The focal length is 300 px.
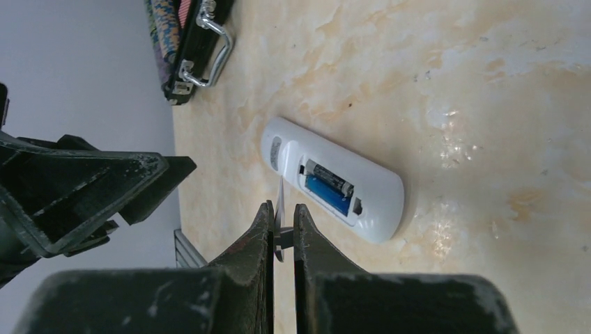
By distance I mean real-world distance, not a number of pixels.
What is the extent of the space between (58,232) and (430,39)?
0.24m

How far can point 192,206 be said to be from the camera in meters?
0.55

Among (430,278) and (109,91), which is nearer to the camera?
(430,278)

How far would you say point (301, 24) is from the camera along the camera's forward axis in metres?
0.23

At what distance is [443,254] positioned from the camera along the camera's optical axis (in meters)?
0.15

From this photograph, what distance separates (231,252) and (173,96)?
408mm

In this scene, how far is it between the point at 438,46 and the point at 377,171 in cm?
7.1

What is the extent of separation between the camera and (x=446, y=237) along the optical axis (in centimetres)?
15.3

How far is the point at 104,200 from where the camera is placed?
0.637ft

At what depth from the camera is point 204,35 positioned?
348 mm

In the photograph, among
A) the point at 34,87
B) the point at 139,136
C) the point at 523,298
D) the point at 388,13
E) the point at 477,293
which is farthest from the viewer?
the point at 139,136

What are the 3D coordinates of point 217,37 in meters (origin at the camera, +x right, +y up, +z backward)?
(-0.093, 0.157, -0.358)

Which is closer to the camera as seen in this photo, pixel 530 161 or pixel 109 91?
pixel 530 161

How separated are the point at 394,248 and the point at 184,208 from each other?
497 millimetres

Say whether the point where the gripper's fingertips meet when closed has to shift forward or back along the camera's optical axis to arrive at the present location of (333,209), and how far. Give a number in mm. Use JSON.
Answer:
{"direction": "forward", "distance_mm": 44}

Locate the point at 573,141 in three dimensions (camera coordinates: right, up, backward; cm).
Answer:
(10.1, 1.0, -10.9)

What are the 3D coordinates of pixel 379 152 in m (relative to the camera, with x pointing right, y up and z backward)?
(0.051, 0.010, -0.183)

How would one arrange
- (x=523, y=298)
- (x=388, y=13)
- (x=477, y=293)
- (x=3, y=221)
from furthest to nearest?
(x=3, y=221) → (x=388, y=13) → (x=523, y=298) → (x=477, y=293)

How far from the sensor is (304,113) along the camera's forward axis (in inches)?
9.48

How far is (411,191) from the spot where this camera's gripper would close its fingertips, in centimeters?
7.1

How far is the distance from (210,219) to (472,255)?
387 millimetres

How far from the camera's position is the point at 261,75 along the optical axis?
0.952 feet

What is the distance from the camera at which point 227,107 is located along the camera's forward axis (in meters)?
0.36

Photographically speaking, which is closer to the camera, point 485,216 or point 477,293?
point 477,293

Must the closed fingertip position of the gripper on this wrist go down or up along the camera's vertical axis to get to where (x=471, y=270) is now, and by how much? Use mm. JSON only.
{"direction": "down", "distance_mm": 28}

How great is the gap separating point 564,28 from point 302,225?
0.12m

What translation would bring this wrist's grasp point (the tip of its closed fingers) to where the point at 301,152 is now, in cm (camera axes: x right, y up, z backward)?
(0.8, 3.3, -6.6)
